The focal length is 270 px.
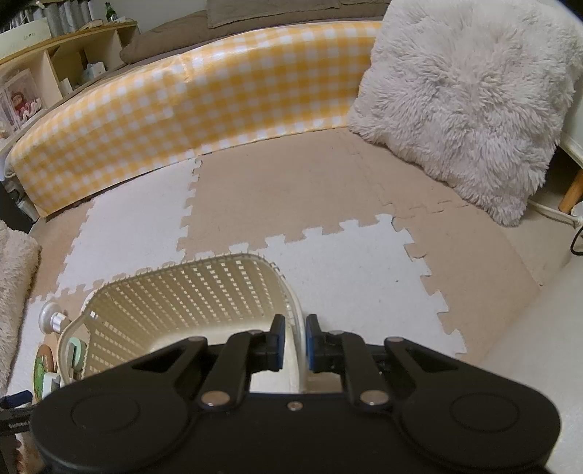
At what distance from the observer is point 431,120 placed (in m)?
0.316

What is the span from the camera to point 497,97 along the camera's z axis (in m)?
0.226

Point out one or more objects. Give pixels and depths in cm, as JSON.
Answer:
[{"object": "yellow checked bumper", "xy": [182, 106], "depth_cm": 42.1}, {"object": "fluffy white cushion", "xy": [466, 98], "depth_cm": 25.8}, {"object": "cream lattice basket", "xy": [190, 288], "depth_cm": 21.1}]

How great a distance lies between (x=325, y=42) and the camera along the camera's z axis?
1.218ft

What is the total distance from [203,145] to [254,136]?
0.109 metres

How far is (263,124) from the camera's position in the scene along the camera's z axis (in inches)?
19.98

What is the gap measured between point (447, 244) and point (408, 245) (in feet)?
0.176

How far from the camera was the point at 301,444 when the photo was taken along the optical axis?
0.138ft

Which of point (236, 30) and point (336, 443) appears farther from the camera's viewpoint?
point (236, 30)

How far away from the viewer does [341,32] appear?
0.362m

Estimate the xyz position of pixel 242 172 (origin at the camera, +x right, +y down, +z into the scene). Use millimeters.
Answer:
(-97, -141, 457)

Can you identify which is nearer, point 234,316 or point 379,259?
point 234,316

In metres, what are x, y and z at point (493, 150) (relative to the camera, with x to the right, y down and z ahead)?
(0.252, -0.131, 0.263)

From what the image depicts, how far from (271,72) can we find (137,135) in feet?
0.965

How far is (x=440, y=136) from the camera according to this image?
314mm

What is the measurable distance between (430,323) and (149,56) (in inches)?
68.18

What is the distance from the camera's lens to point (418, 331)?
24.0 cm

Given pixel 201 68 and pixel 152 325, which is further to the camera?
pixel 201 68
